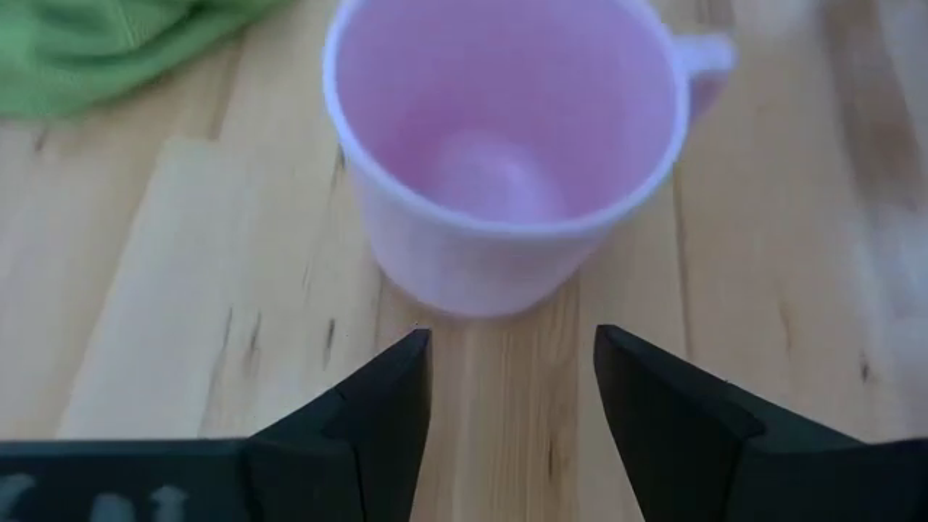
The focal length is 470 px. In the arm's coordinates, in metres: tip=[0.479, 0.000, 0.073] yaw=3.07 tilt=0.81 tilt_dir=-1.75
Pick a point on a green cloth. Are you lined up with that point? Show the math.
Green cloth: pixel (84, 48)
Spot straight below the gripper: (477, 399)
Offset right in the image ≈ -0.153 m
Offset up in the image ≈ 0.120 m
Image right, in the arm's axes = (cos(yaw), sin(yaw)) = (cos(3.07), sin(3.07)) = (-0.997, 0.072)
Image up, in the arm's axes = (-sin(yaw), cos(yaw)) = (-0.072, -0.997)
Move = offset right · image right + offset up · image up = -0.153 · (-0.997, 0.072) + 0.120 · (-0.072, -0.997) = (0.144, -0.131) m
New position = tip + move = (0.479, 0.000) + (0.144, -0.131) = (0.623, -0.131) m
Length of the move = √(0.144² + (-0.131)²) = 0.195 m
Lined up (within 0.02 m)? 0.195 ≥ 0.02, so no
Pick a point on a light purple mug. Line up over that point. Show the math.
Light purple mug: pixel (514, 103)
Spot straight below the gripper: (477, 399)
Offset right in the image ≈ 0.008 m
Offset up in the image ≈ 0.096 m
Image right, in the arm's axes = (cos(yaw), sin(yaw)) = (cos(3.07), sin(3.07)) = (-0.997, 0.072)
Image up, in the arm's axes = (-sin(yaw), cos(yaw)) = (-0.072, -0.997)
Move = offset right · image right + offset up · image up = 0.008 · (-0.997, 0.072) + 0.096 · (-0.072, -0.997) = (-0.015, -0.095) m
New position = tip + move = (0.479, 0.000) + (-0.015, -0.095) = (0.464, -0.095) m
Length of the move = √((-0.015)² + (-0.095)²) = 0.096 m
Lined up already (within 0.02 m)? 0.096 ≥ 0.02, so no
